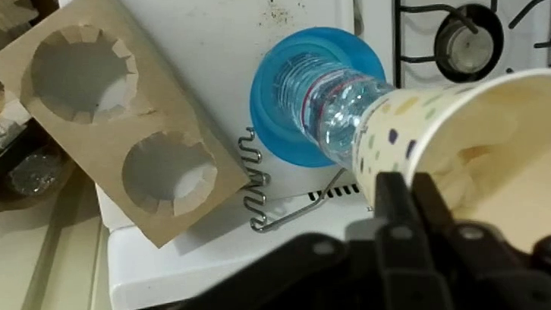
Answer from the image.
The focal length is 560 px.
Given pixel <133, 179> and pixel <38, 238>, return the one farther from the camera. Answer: pixel <38, 238>
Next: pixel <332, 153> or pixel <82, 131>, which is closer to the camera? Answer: pixel <332, 153>
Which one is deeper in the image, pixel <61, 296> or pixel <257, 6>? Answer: pixel <61, 296>
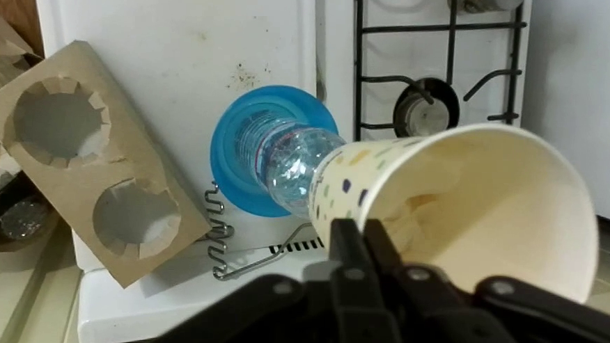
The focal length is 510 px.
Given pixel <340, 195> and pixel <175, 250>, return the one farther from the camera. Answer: pixel <175, 250>
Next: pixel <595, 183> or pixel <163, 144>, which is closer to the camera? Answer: pixel <163, 144>
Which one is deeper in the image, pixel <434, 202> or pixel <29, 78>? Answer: pixel <29, 78>
